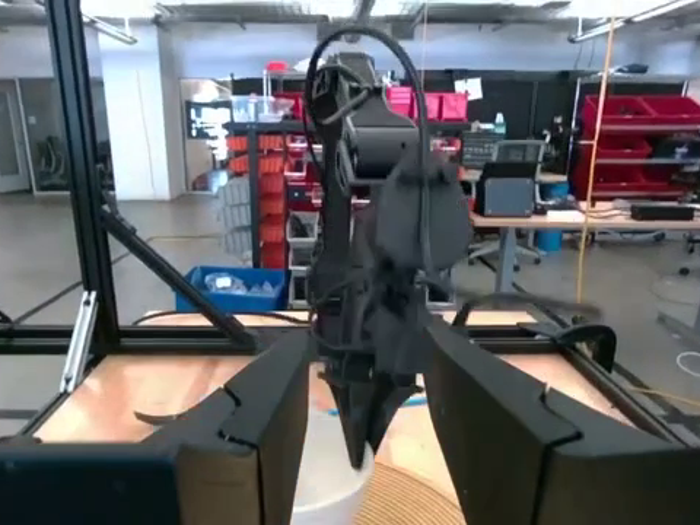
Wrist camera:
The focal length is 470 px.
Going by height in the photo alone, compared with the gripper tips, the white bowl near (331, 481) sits lower.
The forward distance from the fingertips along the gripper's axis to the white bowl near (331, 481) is 0.211 m.
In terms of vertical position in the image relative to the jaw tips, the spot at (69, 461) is further down.
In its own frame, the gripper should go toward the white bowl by 0.000 m left and 0.258 m down.
